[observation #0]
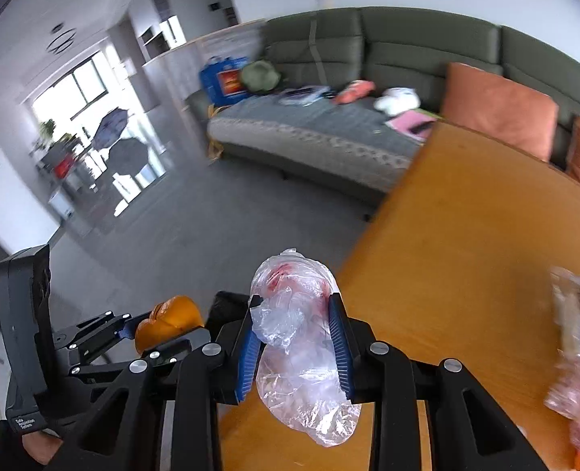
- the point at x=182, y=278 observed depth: 1.208 meters
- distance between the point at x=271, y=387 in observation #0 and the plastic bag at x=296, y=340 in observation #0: 0.030 meters
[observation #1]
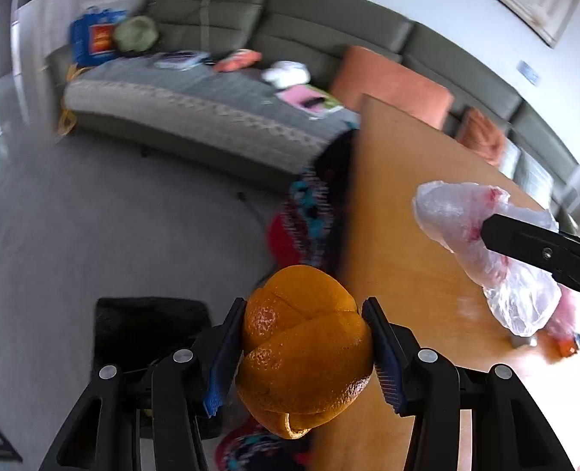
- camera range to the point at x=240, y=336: 0.095 meters
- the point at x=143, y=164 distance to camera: 1.153 meters
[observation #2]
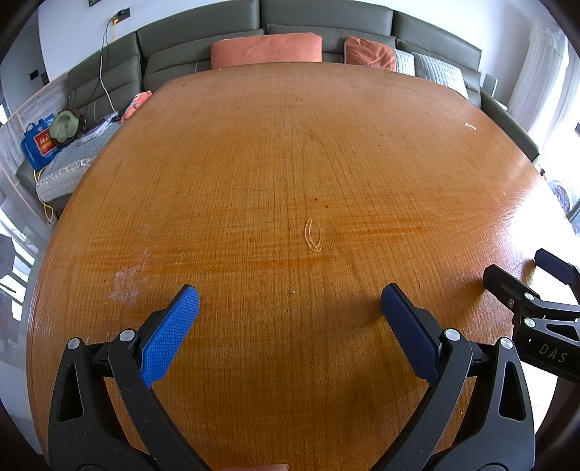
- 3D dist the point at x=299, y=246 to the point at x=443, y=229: 0.109 meters
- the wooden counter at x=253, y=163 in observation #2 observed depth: 0.175 meters
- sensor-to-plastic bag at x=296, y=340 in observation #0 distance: 0.100 meters
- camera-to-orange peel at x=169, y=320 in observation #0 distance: 0.159 meters
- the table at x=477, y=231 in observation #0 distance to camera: 0.249 meters
